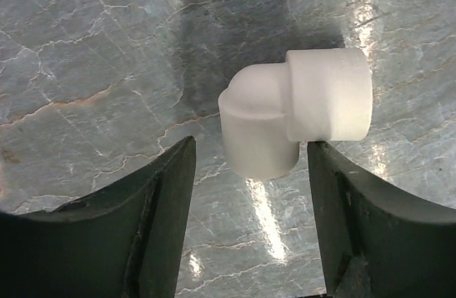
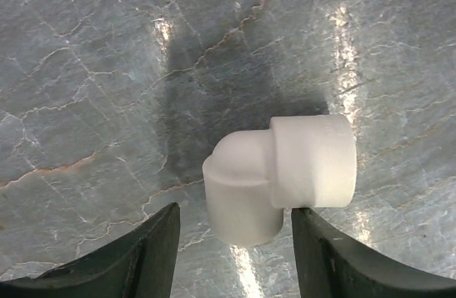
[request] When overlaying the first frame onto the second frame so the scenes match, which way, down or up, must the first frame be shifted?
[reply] down
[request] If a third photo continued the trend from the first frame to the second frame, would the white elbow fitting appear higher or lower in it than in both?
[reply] lower
